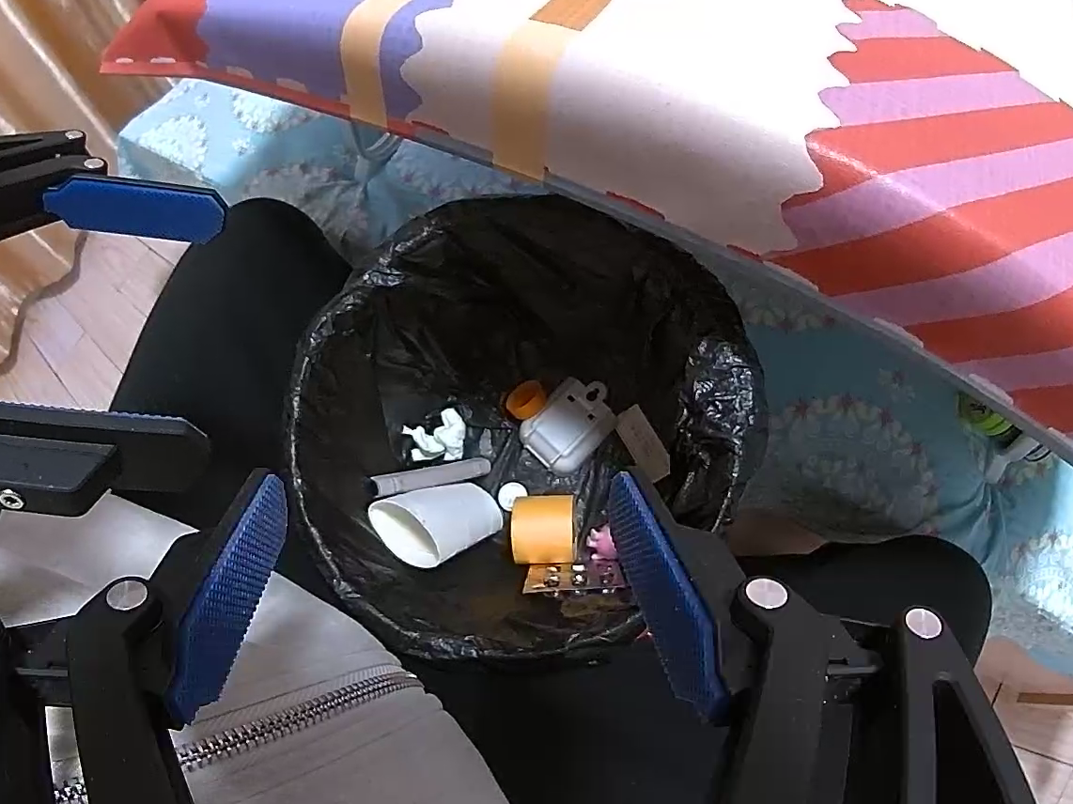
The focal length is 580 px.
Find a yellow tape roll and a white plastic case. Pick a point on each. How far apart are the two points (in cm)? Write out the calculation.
Yellow tape roll: pixel (541, 527), depth ≈ 36.0 cm
White plastic case: pixel (567, 426), depth ≈ 40.4 cm
Offset in the image plane ≈ 6.5 cm
Depth offset = 40.4 - 36.0 = 4.4 cm
Total distance = sqrt(offset in the image plane^2 + depth offset^2) = sqrt(6.5^2 + 4.4^2) = 7.8 cm
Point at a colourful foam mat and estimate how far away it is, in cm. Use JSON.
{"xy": [647, 8], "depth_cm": 20.9}
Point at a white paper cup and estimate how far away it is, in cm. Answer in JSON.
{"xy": [431, 525], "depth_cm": 33.5}
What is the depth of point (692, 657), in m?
0.069
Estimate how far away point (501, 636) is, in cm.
24.9
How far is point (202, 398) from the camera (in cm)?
34.7
